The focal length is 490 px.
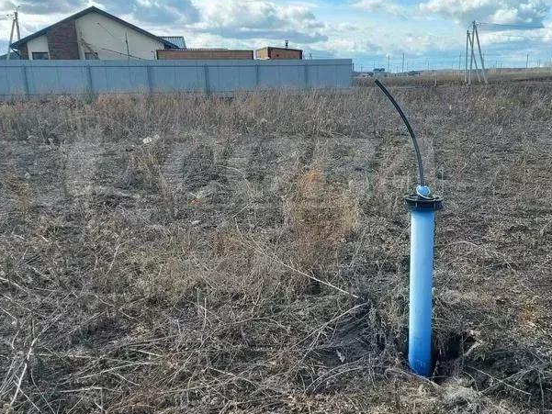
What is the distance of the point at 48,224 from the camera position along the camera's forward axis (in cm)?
440

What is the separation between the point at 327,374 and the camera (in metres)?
2.22

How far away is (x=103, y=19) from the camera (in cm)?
3093

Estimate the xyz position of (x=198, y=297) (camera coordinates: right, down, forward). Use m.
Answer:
(-0.45, 0.54, 2.92)

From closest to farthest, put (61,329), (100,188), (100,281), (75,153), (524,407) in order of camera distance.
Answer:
(524,407) → (61,329) → (100,281) → (100,188) → (75,153)

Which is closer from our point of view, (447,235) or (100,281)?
(100,281)

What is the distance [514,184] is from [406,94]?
10673 mm

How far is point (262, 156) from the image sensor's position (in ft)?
24.7

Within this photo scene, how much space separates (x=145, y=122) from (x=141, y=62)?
8878mm

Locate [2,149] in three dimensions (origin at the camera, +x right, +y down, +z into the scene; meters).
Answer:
(-4.48, -0.94, 8.40)

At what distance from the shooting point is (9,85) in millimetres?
17670

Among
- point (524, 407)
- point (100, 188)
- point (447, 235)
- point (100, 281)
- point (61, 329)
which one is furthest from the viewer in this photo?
point (100, 188)

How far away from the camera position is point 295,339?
2.50 meters

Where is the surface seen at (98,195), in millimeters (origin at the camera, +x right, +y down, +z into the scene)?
(-1964, -129, 5609)

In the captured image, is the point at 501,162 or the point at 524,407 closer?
the point at 524,407

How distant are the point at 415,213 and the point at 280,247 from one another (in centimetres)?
165

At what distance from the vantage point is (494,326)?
8.25 feet

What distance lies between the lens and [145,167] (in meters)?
6.47

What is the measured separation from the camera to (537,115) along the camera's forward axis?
35.3 ft

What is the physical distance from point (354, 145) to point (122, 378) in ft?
22.0

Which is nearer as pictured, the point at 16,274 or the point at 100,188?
the point at 16,274

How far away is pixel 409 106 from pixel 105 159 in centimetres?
808

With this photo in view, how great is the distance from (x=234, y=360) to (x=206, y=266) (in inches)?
39.9
